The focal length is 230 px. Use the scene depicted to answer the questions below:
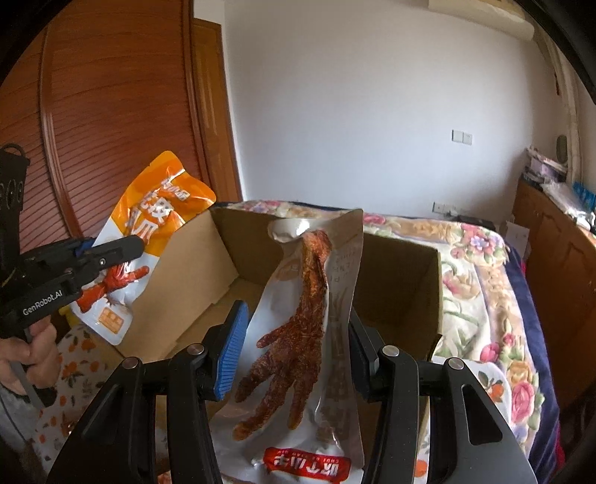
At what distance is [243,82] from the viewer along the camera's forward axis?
1615mm

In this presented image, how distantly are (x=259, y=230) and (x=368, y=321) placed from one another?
18.6 cm

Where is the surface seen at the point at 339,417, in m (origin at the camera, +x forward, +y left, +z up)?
(0.075, -0.020, -0.072)

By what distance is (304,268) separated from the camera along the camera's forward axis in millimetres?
124

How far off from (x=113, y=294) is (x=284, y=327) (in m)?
0.146

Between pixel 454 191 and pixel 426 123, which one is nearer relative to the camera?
pixel 426 123

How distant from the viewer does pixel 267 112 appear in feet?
5.649

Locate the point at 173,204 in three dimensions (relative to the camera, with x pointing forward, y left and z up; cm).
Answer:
(16.5, 9.5, 3.4)

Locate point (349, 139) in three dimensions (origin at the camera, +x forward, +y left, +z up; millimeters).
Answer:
(1602, -449, 829)

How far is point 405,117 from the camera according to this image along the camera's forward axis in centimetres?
132.3

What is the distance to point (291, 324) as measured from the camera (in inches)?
4.21

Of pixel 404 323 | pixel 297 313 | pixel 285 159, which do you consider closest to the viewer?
pixel 297 313

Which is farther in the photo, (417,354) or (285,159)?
(285,159)

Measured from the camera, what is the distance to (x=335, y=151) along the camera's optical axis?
5.593 ft

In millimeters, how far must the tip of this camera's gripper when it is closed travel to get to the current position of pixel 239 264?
238

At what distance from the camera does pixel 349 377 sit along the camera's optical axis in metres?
0.082

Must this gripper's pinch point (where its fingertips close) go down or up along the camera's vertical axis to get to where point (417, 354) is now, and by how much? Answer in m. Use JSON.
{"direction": "down", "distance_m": 0.048}

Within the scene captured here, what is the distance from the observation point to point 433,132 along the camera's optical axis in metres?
1.286

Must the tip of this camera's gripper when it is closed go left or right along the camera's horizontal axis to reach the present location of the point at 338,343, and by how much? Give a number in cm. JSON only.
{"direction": "right", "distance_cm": 1.9}

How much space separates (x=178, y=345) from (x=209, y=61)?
207.6cm

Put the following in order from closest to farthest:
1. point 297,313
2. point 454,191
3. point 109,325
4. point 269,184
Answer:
point 297,313
point 109,325
point 454,191
point 269,184

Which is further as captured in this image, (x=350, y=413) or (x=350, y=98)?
(x=350, y=98)

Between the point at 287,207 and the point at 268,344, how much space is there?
1.121 meters

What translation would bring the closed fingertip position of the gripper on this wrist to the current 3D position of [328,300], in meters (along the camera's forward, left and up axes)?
(-0.023, -0.016, 0.011)

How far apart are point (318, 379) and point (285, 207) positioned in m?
1.141

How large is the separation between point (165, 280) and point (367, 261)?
0.245 meters

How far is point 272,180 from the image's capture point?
2.080 metres
